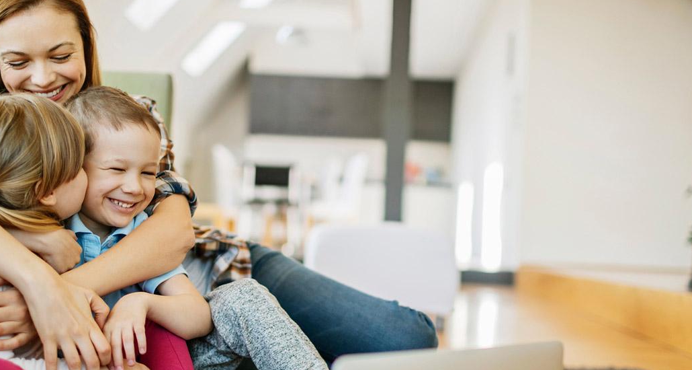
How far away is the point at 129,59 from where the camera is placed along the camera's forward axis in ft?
19.7

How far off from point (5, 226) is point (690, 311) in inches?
85.9

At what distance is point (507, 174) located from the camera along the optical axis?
519 centimetres

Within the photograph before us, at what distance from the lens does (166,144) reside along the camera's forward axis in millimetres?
1265

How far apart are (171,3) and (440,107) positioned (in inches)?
168

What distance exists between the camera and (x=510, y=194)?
16.7ft

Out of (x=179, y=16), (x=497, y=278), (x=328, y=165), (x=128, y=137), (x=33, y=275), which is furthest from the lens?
(x=328, y=165)

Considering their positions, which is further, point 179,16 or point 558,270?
point 179,16

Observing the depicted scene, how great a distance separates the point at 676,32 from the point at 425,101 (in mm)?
4647

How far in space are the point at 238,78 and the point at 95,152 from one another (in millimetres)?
8726

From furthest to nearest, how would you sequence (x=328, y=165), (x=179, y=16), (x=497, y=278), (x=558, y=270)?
(x=328, y=165)
(x=179, y=16)
(x=497, y=278)
(x=558, y=270)

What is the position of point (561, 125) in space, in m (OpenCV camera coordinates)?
(1.48, -0.41, 4.77)

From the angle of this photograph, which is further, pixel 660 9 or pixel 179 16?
pixel 179 16

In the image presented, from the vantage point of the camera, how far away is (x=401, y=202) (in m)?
4.21

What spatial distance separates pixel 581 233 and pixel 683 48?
146cm

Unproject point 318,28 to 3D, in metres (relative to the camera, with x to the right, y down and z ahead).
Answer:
(-0.30, -1.69, 7.58)

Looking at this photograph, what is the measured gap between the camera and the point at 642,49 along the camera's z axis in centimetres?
477

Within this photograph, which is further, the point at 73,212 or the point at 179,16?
the point at 179,16

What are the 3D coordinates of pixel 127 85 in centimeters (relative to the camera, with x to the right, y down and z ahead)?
(-50, -23, 163)

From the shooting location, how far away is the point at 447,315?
284cm

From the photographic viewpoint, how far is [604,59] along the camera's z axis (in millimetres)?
4792

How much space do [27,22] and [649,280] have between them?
9.53 ft

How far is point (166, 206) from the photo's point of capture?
112 cm
